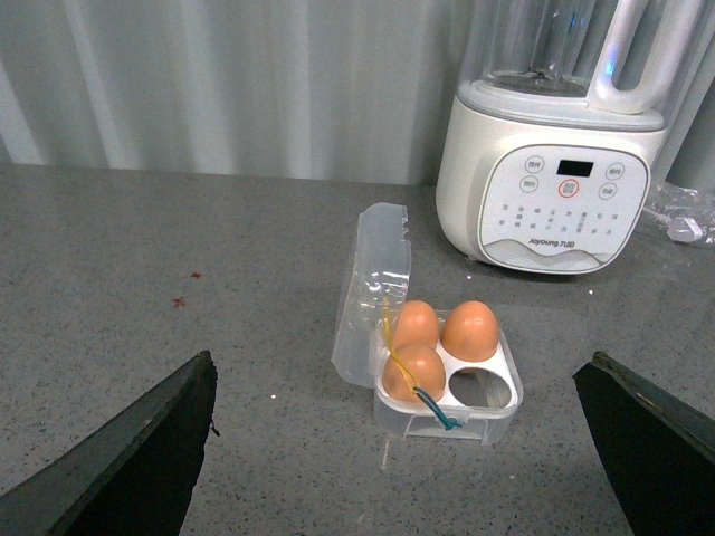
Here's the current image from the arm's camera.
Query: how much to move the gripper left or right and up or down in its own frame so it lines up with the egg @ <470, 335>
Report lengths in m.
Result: 0.072 m right, then 0.125 m down
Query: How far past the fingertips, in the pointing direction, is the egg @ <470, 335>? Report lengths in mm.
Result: 174 mm
